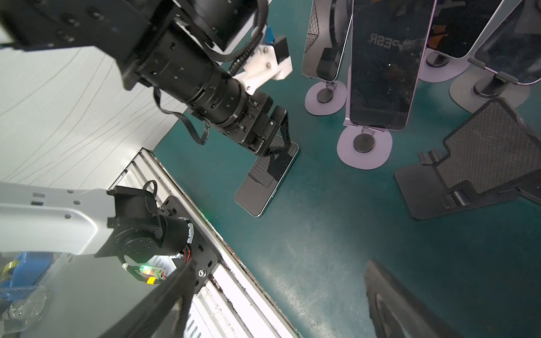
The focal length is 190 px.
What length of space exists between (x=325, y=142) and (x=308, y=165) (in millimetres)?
49

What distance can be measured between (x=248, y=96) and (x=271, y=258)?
0.23 metres

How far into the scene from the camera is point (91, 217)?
21.7 centimetres

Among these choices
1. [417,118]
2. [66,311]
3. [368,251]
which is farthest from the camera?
[66,311]

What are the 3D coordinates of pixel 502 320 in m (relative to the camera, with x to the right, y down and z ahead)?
(0.228, 0.153, 0.194)

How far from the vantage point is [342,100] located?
369 mm

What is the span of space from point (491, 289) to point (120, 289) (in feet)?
1.95

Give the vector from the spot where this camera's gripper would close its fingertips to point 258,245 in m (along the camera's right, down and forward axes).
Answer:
(-0.035, 0.079, 0.223)

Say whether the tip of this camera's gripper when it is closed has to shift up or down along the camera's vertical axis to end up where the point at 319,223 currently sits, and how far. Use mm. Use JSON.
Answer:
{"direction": "down", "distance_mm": 38}

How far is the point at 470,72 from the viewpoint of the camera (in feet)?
0.99

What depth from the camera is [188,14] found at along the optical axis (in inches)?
5.99

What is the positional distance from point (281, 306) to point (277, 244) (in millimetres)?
78

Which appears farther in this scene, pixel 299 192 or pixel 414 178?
pixel 299 192

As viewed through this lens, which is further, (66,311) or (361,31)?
(66,311)

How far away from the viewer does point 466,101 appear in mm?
287

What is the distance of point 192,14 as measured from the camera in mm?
152

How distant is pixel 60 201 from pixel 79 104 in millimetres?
338

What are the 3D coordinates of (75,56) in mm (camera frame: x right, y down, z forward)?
(-421, -204, 388)

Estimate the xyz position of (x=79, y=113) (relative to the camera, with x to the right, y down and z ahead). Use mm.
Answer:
(-456, -104, 428)

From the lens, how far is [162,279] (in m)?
0.34

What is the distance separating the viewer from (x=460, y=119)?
28.2 centimetres

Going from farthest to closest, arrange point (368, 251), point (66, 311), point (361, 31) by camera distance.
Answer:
1. point (66, 311)
2. point (368, 251)
3. point (361, 31)

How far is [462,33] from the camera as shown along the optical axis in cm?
25.3

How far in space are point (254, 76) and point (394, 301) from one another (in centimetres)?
25.1

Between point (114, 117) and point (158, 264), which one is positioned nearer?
point (158, 264)

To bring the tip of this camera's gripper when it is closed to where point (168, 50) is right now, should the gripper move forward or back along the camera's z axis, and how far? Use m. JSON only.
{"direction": "forward", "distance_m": 0.063}

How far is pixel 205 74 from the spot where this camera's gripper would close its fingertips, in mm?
176
